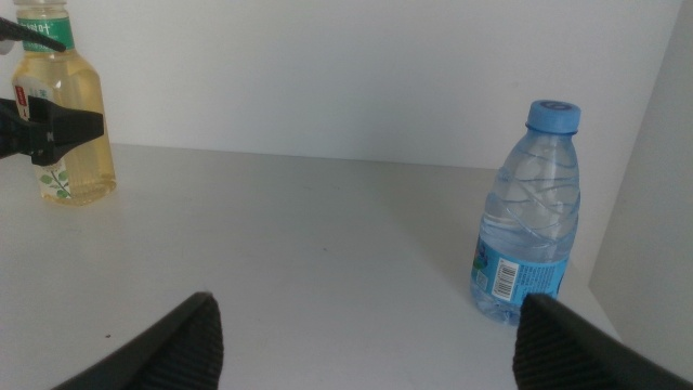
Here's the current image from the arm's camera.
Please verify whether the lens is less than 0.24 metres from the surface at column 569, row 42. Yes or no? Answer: no
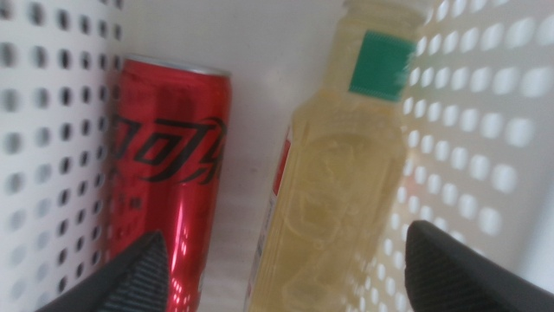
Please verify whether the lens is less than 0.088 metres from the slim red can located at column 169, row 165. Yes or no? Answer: no
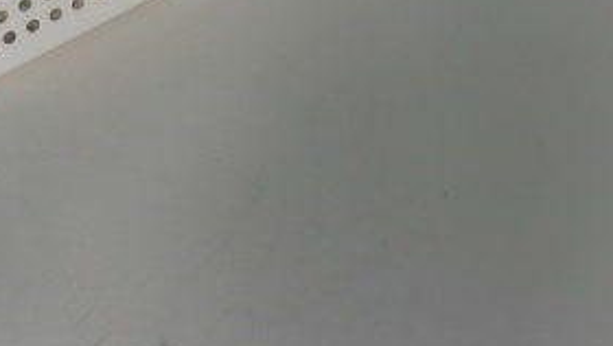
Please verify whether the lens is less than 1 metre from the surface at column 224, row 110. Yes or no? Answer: yes
